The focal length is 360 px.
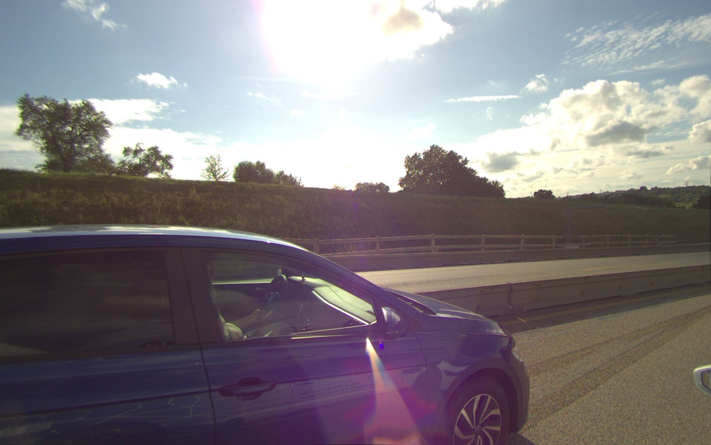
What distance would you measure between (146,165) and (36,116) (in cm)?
1653

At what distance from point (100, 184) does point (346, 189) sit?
32.9m

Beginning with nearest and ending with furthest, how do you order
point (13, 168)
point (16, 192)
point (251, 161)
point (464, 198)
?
point (16, 192) → point (13, 168) → point (251, 161) → point (464, 198)

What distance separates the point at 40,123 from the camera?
172 ft

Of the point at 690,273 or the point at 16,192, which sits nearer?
the point at 690,273

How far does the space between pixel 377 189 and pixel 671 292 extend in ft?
187

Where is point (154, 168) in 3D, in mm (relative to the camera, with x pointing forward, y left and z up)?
(55273, 30884, 8191)

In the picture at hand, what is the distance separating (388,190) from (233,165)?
93.0 feet

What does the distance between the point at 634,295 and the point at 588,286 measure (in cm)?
119

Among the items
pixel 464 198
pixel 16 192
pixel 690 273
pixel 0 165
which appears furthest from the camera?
pixel 464 198

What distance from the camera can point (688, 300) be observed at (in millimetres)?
7492

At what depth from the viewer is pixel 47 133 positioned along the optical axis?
5070 centimetres

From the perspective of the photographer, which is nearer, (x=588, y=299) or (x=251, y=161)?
(x=588, y=299)

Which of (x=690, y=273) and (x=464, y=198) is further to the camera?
(x=464, y=198)

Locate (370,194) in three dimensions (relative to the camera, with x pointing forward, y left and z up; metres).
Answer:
(62.03, -2.06, 5.08)

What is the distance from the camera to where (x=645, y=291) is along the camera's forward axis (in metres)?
8.33

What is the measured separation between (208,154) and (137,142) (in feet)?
38.5

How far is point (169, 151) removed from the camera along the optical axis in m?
56.2

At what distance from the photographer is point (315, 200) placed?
52606mm

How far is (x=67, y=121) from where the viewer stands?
169ft

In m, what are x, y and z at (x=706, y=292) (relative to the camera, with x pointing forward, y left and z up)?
(8.38, -8.01, -1.49)

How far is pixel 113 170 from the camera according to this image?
5106 cm

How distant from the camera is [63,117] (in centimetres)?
4966
